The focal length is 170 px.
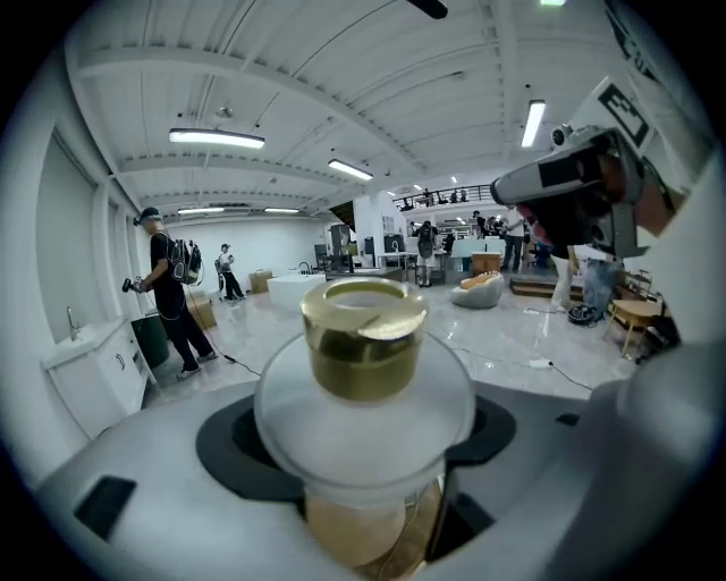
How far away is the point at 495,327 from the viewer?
72.55 inches

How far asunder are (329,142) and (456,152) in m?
2.745

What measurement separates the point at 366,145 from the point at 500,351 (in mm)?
3846

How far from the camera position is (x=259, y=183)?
11.624 ft

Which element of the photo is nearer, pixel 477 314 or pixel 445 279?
pixel 477 314

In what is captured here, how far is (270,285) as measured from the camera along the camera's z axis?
371.7 centimetres

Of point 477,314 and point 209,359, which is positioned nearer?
point 209,359

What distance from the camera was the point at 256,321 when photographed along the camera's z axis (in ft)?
9.360

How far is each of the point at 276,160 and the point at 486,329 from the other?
15.108 feet

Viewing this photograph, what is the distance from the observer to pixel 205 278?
418.8 centimetres

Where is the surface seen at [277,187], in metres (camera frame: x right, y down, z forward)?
(-2.413, -2.873, 4.089)

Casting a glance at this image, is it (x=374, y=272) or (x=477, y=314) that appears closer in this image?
(x=374, y=272)

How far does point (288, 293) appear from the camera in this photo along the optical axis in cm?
322.1

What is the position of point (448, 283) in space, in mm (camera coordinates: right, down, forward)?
(2278, -193, 4328)

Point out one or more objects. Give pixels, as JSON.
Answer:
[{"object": "shiny gold lid", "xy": [364, 339]}]

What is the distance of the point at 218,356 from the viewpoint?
5.613ft

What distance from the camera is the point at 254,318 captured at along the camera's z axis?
3.039 metres

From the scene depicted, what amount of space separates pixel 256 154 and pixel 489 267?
5.219m
